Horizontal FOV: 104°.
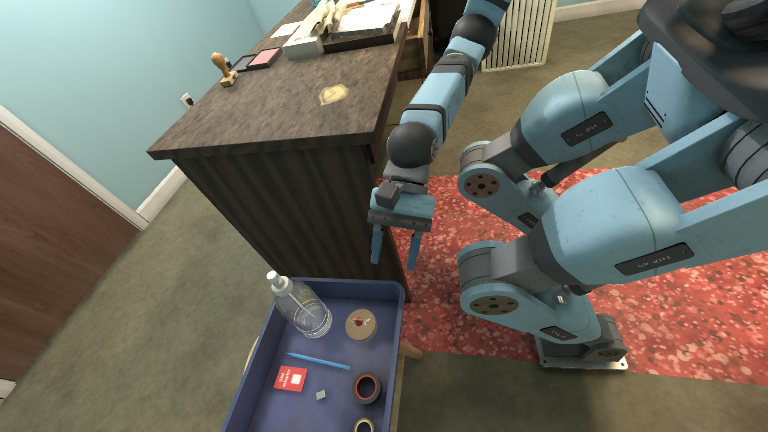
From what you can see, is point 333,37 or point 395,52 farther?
point 333,37

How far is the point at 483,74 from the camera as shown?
2.090m

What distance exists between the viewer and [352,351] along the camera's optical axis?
1.953 feet

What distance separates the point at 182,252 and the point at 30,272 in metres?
0.548

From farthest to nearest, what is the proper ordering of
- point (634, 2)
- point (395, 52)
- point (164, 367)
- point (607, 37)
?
point (634, 2), point (607, 37), point (164, 367), point (395, 52)

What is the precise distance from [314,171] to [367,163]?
0.123m

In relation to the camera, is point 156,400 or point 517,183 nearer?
point 517,183

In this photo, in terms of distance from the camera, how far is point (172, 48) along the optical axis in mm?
1933

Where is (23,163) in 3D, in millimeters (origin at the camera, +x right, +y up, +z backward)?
(-1531, 223, -1273)

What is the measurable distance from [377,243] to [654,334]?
0.977 meters

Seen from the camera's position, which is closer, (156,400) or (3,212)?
(156,400)

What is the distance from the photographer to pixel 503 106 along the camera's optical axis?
179.7 centimetres

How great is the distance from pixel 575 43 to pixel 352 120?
232.4 cm

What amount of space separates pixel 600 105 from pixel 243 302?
1356 mm

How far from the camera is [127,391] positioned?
44.02 inches

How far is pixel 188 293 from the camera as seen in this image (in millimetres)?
1362

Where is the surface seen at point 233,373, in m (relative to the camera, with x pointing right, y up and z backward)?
(-0.542, -0.567, -1.080)

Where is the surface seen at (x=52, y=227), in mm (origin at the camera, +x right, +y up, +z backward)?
(-1504, -52, -1361)

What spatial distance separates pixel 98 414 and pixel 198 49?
2.181 metres

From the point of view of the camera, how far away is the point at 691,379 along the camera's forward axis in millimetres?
810

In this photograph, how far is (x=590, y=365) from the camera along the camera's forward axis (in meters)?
0.855

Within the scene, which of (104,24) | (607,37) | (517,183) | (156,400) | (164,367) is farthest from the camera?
(607,37)

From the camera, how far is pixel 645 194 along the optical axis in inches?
16.14
